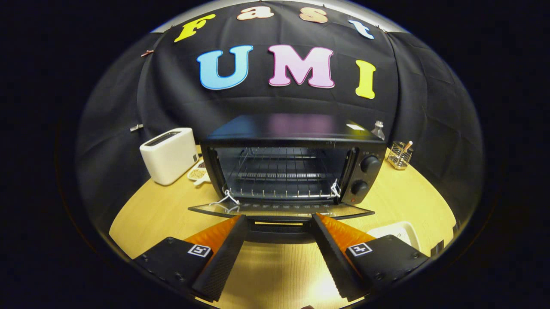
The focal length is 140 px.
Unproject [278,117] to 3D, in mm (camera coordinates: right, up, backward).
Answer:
(0, 119, -331)

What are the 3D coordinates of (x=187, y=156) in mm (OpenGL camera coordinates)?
(-324, 13, -426)

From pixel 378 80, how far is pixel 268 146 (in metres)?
1.020

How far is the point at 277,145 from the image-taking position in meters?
0.203

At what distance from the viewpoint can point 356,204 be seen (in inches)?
11.87

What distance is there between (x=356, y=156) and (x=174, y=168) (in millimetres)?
491

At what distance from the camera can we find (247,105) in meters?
0.676

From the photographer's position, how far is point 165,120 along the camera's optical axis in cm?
59.9

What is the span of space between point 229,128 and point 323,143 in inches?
6.91

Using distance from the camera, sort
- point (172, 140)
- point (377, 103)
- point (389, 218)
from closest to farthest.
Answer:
1. point (389, 218)
2. point (172, 140)
3. point (377, 103)

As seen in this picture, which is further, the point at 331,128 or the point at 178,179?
the point at 178,179

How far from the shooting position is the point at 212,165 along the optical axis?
22.9 cm

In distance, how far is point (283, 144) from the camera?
20.2 centimetres

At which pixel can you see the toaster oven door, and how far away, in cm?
[281,210], 29.0 cm

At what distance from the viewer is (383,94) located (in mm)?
676

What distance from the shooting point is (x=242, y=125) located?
274 millimetres

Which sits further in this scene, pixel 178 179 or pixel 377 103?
pixel 377 103

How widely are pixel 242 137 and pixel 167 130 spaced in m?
0.772
